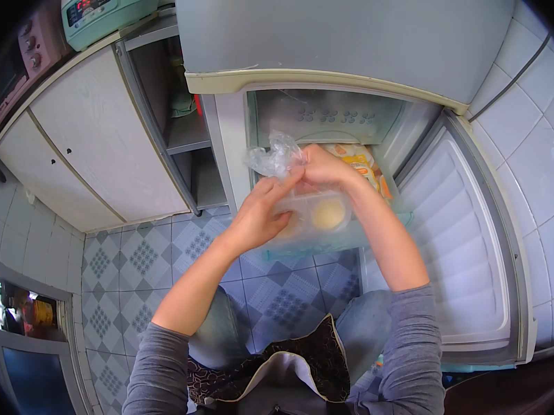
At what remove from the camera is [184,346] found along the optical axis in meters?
0.273

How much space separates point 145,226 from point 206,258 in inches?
28.89

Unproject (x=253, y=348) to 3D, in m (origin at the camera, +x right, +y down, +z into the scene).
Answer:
(-0.090, 0.512, 0.648)

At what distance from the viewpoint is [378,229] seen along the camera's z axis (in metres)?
0.282

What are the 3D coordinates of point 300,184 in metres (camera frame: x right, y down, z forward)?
(0.040, -0.039, 0.360)

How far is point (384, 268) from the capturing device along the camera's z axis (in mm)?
289

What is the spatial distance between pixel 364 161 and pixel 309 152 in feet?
0.879

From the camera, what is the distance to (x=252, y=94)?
1.186 feet

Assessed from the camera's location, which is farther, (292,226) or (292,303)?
(292,303)

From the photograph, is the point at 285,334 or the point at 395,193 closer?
the point at 395,193

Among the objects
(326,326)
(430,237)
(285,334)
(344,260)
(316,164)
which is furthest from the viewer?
(344,260)

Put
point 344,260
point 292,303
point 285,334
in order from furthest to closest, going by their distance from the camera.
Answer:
point 344,260 → point 292,303 → point 285,334

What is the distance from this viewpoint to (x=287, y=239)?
1.239ft

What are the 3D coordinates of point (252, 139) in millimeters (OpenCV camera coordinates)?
(-54, -150, 451)

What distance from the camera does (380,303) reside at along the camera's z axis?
0.414 metres

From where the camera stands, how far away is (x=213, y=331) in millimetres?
342

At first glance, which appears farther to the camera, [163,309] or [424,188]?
[424,188]

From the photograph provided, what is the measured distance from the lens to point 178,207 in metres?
0.813

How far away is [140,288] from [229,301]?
59.8 cm

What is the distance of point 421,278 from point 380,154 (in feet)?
1.287

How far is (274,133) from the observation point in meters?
0.352

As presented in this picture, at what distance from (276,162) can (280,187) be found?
0.167 feet

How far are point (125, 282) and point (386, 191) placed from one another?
1034 millimetres
